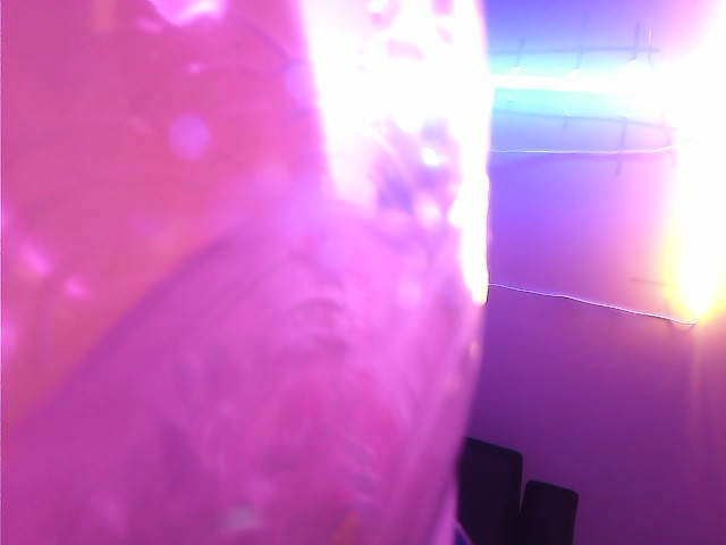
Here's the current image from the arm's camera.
The camera is separated from the spot at x=675, y=445 by 1.57 m.
The spot at x=597, y=324 appears at a camera distance of 1.60 m.
In this image, the depth of the spot at x=550, y=60 is roughly 1.50 m.
In this image, the depth of the spot at x=541, y=47 is roughly 1.50 m.
